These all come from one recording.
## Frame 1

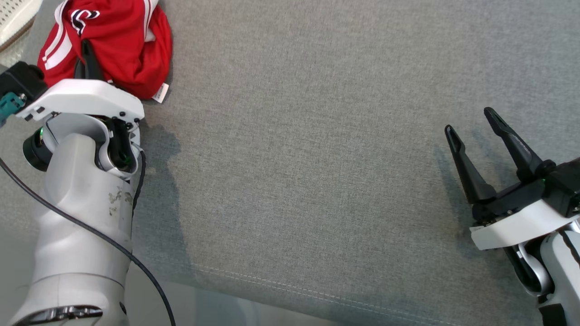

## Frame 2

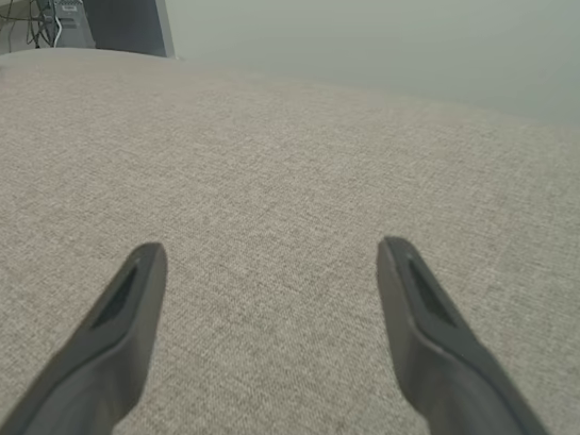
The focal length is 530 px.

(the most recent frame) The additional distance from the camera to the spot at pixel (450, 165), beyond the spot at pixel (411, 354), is 6.7 inches.
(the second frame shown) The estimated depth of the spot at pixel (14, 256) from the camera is 8.3 inches.
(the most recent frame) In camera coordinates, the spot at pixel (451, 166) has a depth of 10.0 inches.
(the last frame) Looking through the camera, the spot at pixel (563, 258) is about 7.4 inches away.
